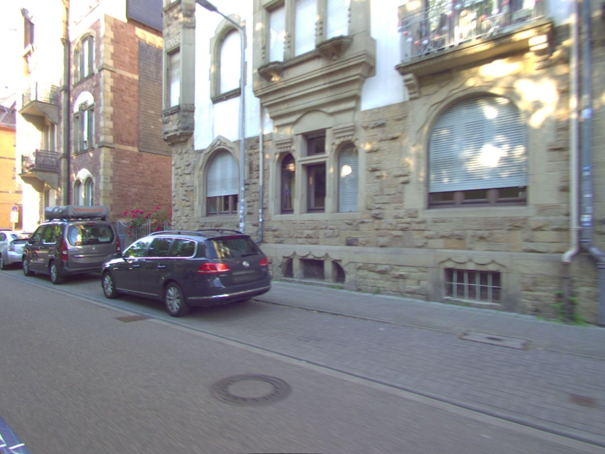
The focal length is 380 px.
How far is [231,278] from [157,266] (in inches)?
60.7

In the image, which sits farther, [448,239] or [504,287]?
[448,239]

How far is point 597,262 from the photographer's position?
596 cm

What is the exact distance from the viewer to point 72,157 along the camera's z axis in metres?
19.2

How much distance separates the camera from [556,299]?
631 centimetres

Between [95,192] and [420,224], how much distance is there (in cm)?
1575

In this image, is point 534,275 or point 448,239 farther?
point 448,239

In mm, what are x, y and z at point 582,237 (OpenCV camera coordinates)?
(4381, 157, 6127)

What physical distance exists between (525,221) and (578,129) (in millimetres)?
1557

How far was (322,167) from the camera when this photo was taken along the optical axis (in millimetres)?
9587

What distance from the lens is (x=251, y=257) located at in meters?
6.78

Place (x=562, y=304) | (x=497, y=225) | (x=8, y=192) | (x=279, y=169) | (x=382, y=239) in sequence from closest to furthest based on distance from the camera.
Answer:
1. (x=562, y=304)
2. (x=497, y=225)
3. (x=382, y=239)
4. (x=279, y=169)
5. (x=8, y=192)

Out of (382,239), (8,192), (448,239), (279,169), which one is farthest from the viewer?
(8,192)

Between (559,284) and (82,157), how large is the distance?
20015mm

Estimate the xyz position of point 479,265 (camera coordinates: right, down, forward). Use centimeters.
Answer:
(321, 68, 702)

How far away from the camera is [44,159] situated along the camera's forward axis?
19582mm

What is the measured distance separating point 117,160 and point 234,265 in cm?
1392

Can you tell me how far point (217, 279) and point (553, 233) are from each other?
5568 millimetres

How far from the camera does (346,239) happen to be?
8.83 m

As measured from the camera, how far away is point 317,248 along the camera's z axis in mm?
9331

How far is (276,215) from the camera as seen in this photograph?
10.4 metres

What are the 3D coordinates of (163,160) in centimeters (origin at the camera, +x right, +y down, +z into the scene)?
(-732, -336, 1950)

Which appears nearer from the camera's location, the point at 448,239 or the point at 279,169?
the point at 448,239
